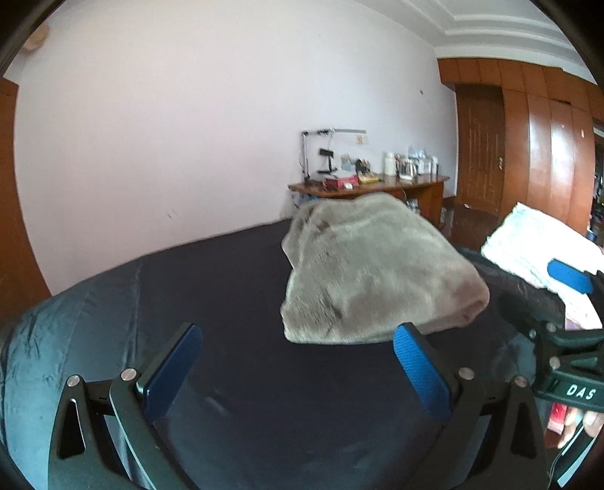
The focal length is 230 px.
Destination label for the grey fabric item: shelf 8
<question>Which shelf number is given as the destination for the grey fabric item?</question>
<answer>Shelf 8</answer>
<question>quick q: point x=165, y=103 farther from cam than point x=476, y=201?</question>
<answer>nope</answer>
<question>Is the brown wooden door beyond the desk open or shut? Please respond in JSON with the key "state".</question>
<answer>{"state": "shut"}</answer>
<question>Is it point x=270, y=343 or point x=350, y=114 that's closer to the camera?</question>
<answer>point x=270, y=343</answer>
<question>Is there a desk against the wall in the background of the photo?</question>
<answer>Yes, there is.</answer>
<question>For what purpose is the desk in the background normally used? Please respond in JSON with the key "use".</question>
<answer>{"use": "providing a surface for working and holding items"}</answer>
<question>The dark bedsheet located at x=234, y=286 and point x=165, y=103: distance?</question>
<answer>1489 mm</answer>
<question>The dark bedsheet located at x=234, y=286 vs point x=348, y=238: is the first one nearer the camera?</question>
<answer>nope</answer>
